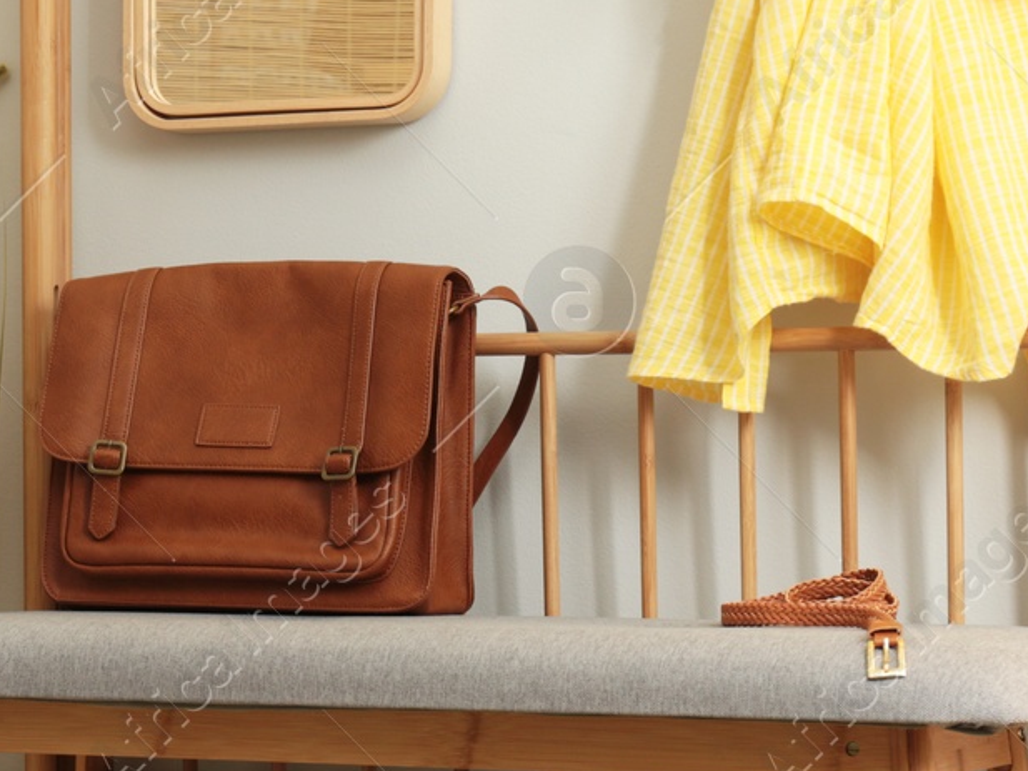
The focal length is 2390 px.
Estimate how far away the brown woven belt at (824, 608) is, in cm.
172.4
